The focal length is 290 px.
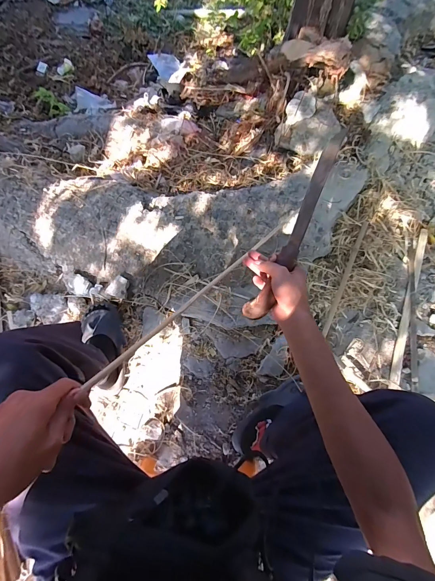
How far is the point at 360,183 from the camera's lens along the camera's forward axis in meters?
1.07

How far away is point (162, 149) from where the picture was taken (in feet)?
4.30

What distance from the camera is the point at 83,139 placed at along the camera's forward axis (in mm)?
1418

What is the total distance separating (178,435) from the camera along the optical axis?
33.80 inches

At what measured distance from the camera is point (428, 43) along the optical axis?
5.448ft

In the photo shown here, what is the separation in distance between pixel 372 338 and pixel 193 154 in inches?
40.96

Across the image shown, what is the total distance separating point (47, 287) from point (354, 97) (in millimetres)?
1361

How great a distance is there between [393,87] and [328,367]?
126.2 centimetres

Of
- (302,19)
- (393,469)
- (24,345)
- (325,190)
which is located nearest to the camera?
(393,469)

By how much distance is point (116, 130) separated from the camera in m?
1.41

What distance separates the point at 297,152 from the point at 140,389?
1055 millimetres

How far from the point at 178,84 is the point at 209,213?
1.11 meters

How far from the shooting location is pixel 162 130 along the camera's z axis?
4.482 feet

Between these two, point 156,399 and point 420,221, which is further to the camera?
point 420,221

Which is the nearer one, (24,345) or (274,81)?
(24,345)

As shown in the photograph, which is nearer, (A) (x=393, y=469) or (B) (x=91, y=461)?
(A) (x=393, y=469)

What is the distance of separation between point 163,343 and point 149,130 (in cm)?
104.4

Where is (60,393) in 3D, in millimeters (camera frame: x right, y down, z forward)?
(-173, 114, 321)

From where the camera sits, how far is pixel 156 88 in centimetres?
159.0

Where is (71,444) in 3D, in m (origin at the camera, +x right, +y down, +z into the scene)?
(-0.216, 0.228, 0.432)

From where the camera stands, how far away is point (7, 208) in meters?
1.05

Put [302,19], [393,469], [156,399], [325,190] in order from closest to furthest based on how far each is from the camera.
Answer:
[393,469], [156,399], [325,190], [302,19]

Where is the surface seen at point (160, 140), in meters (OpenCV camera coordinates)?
(-0.262, -0.692, 1.342)
